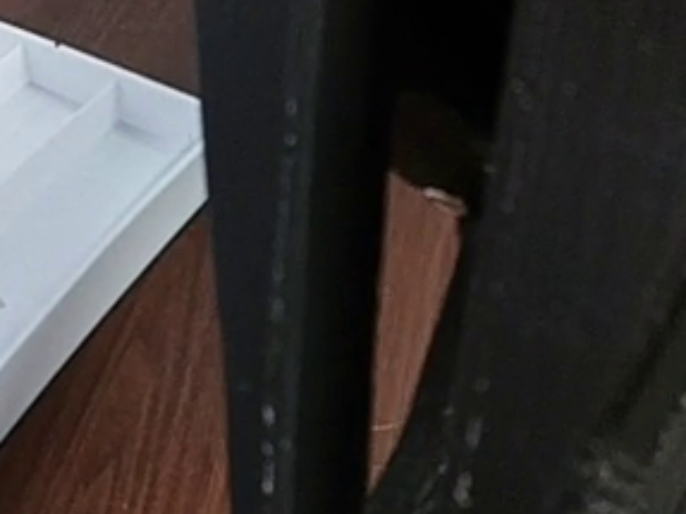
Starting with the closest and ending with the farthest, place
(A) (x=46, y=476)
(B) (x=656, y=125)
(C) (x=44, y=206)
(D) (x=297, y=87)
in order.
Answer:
1. (B) (x=656, y=125)
2. (D) (x=297, y=87)
3. (A) (x=46, y=476)
4. (C) (x=44, y=206)

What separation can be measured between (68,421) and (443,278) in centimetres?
20.8

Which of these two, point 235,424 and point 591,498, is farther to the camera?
point 235,424

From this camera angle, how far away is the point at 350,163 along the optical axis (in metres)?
0.069

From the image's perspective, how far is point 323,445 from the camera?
69 millimetres

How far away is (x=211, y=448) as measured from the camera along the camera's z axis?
0.356m

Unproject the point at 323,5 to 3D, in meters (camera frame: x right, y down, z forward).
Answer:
(-0.002, -0.021, 0.065)

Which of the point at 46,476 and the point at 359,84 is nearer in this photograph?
the point at 359,84

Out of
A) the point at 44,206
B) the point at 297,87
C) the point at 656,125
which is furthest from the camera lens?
the point at 44,206

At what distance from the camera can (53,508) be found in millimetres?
329

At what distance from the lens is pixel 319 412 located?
6.8 centimetres

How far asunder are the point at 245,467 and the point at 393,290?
357 millimetres

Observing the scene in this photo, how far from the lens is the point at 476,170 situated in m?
0.088

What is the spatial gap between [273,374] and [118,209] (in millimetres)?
395

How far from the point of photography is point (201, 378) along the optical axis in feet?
1.244

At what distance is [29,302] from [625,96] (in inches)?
15.45

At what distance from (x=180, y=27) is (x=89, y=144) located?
0.140 meters

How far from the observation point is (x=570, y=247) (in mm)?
46

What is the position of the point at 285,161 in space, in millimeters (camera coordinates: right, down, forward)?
(-5, -8, 65)

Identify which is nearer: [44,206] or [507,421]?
[507,421]

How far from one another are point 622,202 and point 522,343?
0.011m

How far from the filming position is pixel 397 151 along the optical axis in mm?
86

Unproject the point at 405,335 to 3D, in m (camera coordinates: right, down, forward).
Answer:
(0.031, 0.040, 0.405)
